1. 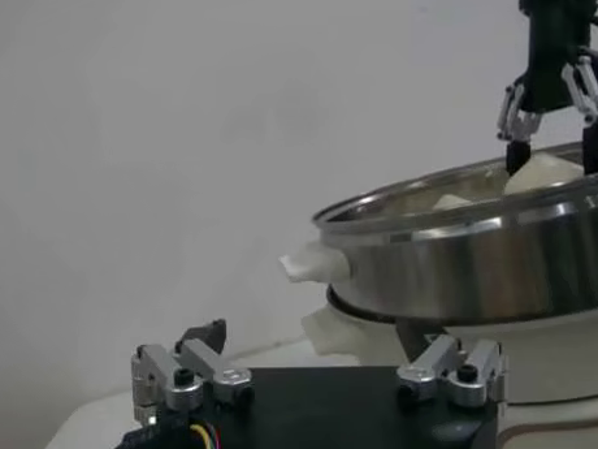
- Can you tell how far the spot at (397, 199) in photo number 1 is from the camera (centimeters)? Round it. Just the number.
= 49
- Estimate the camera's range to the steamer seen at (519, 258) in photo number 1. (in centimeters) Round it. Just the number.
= 24
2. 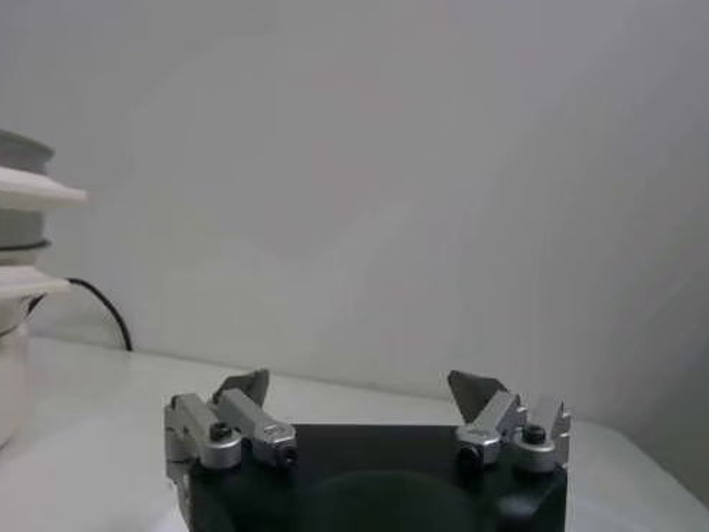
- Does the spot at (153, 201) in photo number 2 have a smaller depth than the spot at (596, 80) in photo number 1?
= No.
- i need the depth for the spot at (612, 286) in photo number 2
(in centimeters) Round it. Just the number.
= 54
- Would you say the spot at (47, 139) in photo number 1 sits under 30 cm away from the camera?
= No.
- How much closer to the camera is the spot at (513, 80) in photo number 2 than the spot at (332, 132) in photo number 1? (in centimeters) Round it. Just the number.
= 14
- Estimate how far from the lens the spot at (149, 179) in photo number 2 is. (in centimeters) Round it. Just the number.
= 59
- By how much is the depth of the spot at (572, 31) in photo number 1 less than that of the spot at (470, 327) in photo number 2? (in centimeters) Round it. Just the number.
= 18
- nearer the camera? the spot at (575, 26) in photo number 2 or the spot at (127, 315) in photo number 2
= spot at (575, 26) in photo number 2
